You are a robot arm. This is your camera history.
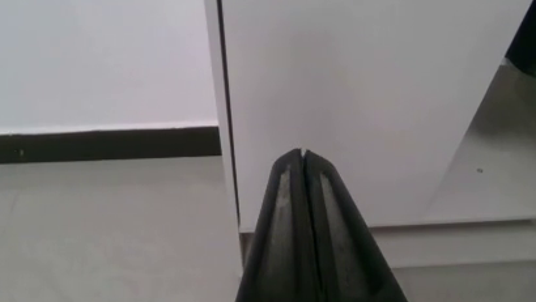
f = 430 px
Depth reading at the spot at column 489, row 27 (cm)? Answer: 33 cm
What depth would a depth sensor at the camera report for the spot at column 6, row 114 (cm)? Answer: 68 cm
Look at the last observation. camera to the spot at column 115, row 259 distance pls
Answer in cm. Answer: 63 cm
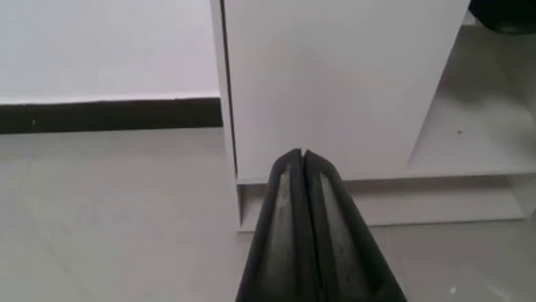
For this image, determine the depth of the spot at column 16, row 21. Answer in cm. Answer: 66 cm
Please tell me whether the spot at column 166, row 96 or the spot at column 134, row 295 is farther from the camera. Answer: The spot at column 166, row 96
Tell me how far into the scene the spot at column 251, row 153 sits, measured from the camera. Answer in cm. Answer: 53 cm
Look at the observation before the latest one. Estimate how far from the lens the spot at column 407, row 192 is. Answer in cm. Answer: 48 cm
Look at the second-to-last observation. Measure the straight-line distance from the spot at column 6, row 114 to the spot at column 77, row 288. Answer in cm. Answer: 30 cm
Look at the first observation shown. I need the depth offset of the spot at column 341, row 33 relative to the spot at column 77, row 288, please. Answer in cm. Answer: -28 cm
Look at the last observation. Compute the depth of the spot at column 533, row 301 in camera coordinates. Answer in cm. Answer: 62 cm
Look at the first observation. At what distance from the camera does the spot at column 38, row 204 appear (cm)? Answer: 69 cm
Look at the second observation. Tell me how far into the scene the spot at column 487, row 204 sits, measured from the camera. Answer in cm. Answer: 71 cm
